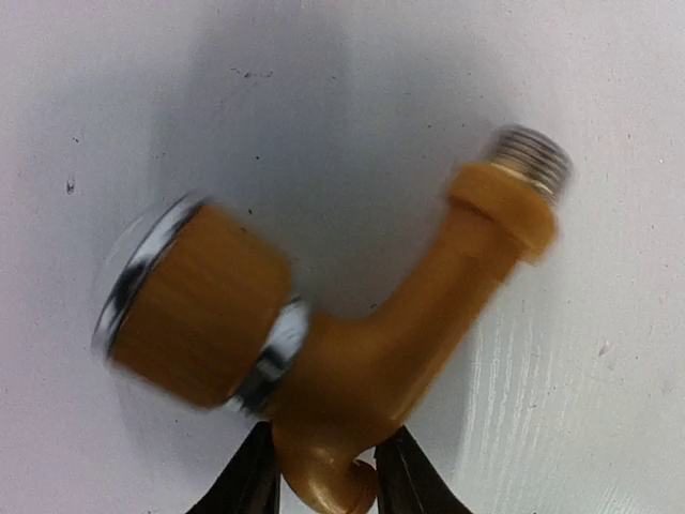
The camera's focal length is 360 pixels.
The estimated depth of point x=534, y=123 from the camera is 8.6 cm.
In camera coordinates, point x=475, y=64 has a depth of 8.5 cm.
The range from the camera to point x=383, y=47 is 8.5 cm.
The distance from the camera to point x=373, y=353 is 6.9 cm.
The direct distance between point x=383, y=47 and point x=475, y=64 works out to 2.6 cm.
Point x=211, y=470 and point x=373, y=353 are 7.5 cm apart.
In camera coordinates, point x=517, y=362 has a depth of 9.3 cm.
